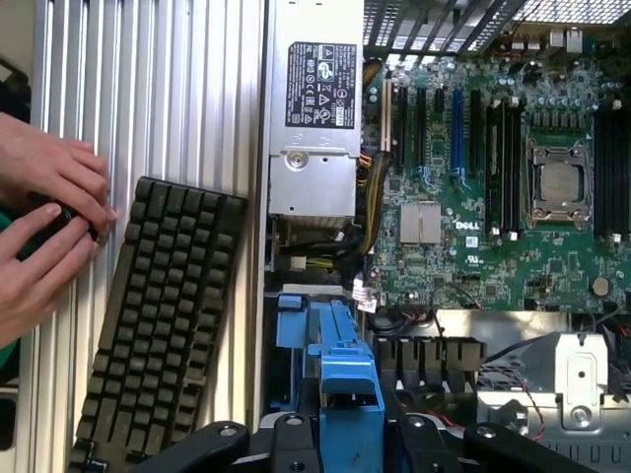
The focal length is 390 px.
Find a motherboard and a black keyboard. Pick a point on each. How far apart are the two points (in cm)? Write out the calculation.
Motherboard: at (505, 211), depth ≈ 42.3 cm
Black keyboard: at (159, 344), depth ≈ 41.4 cm
Difference across the image ≈ 40.2 cm
Depth difference = 42.3 - 41.4 = 0.9 cm
Distance = sqrt(difference across the image^2 + depth difference^2) = sqrt(40.2^2 + 0.9^2) = 40.2 cm
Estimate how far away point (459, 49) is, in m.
0.432
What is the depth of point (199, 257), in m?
0.417
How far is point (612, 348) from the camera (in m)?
0.437
